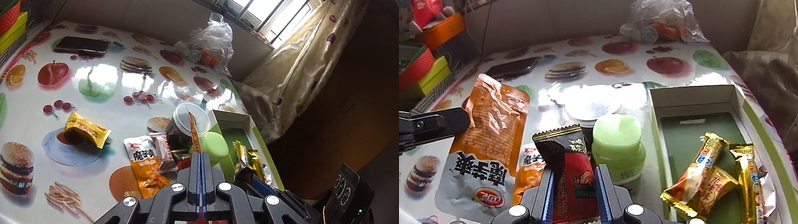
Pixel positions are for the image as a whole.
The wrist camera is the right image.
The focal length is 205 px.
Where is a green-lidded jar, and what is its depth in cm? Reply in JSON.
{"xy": [617, 144], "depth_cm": 18.1}
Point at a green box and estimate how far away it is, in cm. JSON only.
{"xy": [661, 98], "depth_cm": 27.9}
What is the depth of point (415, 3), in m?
0.47
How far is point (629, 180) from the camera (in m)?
0.21
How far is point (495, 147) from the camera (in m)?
0.14
